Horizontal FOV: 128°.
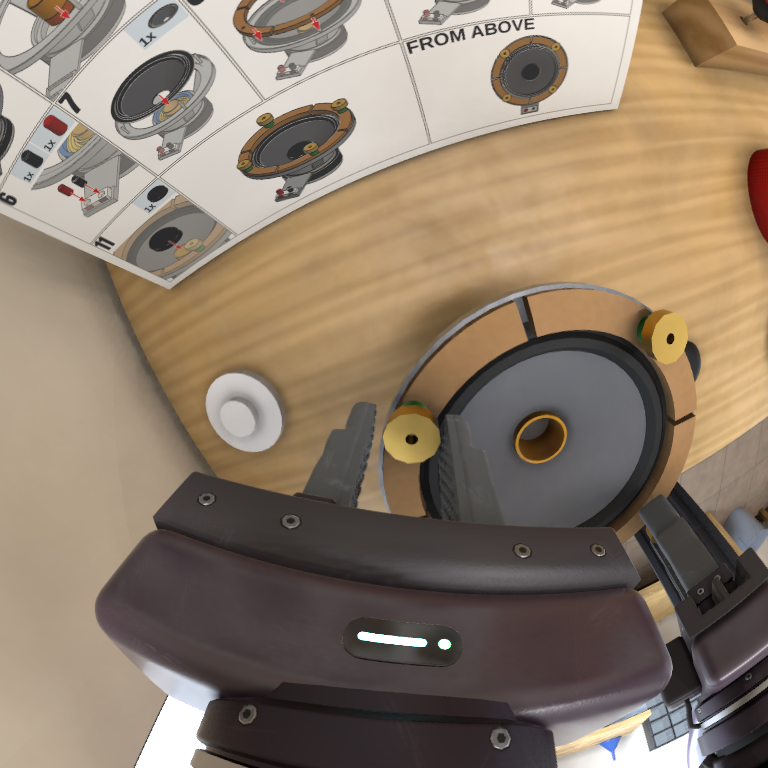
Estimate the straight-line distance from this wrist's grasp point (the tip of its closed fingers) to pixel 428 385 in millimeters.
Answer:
23

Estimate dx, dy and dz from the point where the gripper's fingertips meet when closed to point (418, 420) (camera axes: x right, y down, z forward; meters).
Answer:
(0.004, -0.005, -0.014)

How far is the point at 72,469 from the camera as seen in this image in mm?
191

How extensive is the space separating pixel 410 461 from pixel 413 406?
0.026 metres

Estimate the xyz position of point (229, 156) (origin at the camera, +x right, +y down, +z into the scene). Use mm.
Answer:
(-94, -139, 163)

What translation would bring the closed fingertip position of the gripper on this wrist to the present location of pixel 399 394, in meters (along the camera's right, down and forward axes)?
(-0.004, -0.015, 0.014)

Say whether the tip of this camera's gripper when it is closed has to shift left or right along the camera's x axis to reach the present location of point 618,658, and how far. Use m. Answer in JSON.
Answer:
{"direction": "right", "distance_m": 0.030}

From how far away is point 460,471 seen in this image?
11.5cm

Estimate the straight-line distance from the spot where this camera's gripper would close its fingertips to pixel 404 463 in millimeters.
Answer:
32

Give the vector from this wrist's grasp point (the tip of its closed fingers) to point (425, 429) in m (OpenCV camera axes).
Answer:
(0.007, 0.000, -0.013)

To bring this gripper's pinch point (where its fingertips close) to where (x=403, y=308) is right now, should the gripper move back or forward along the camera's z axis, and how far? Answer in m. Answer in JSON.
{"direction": "forward", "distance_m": 0.095}

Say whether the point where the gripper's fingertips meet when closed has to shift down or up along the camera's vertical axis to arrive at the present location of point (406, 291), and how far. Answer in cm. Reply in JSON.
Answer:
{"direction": "up", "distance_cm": 9.0}

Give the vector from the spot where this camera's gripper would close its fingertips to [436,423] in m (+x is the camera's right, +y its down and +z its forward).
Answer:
(0.012, -0.003, -0.010)

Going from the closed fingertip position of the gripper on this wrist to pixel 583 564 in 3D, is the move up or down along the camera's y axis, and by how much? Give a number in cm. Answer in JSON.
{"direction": "down", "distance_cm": 2.0}

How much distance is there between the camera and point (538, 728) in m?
0.028

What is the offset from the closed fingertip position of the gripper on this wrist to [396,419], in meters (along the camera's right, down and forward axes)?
(-0.006, -0.005, -0.013)

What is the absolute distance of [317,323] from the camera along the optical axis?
268 mm

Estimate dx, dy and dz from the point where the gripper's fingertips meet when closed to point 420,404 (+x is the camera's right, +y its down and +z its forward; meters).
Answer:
(0.006, -0.010, 0.006)

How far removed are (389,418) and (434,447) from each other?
2.4cm

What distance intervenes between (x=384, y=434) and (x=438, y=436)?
0.95 inches
